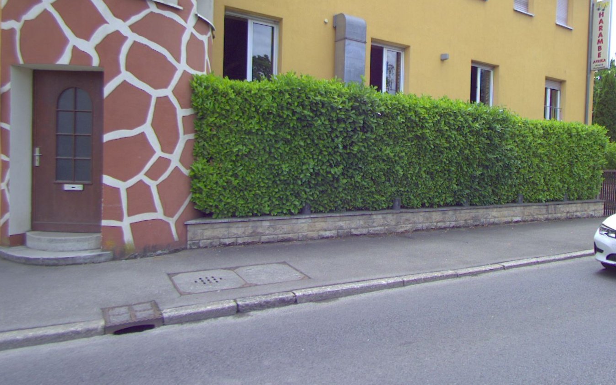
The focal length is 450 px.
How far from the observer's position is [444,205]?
951 cm

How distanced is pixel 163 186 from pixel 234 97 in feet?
5.63

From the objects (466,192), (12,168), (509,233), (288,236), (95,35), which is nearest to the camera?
(95,35)

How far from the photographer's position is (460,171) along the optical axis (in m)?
9.71

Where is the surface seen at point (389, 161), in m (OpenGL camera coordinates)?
(1.61, 0.58, -8.74)

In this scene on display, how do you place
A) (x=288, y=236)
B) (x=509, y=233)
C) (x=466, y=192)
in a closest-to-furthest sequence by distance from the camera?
1. (x=288, y=236)
2. (x=509, y=233)
3. (x=466, y=192)

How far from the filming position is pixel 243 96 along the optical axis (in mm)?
7305

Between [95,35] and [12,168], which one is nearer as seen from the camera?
[95,35]

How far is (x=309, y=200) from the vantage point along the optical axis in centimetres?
817

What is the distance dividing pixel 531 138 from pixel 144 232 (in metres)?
9.10

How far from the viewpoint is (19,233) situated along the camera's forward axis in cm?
662

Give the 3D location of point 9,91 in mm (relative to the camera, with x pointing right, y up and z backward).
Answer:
(-3977, 1308, -6366)

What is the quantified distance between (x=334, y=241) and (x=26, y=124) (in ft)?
16.0

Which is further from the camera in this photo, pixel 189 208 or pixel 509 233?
pixel 509 233

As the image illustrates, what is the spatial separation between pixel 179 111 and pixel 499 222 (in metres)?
7.45

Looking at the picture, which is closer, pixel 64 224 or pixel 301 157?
pixel 64 224

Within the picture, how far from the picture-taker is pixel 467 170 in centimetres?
970

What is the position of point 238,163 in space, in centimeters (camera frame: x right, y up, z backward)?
(-110, 46, -742)

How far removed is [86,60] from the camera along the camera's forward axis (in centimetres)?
601

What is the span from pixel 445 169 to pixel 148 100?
6.07 meters

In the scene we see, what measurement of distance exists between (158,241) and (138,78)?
220 centimetres

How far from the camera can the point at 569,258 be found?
7.39 metres

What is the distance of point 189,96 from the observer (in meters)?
6.93
